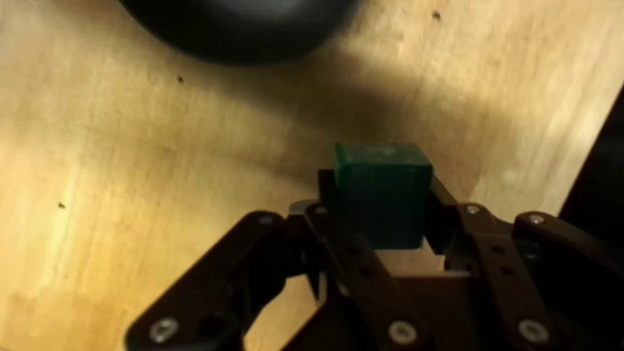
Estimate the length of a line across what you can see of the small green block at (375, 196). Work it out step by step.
Actual span ≈ 3.7 cm
Edges: (337, 196), (429, 196)
Apparent span = 429 - 337 = 92 px
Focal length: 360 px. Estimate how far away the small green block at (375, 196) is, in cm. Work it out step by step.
Distance from the camera = focal length · actual span / apparent span = 360 · 3.7 / 92 = 14.5 cm
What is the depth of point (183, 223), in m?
0.295
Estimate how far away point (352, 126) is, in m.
0.281
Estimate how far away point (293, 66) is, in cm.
27.8
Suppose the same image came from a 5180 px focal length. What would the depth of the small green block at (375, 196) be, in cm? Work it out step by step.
Distance from the camera = focal length · actual span / apparent span = 5180 · 3.7 / 92 = 208.3 cm
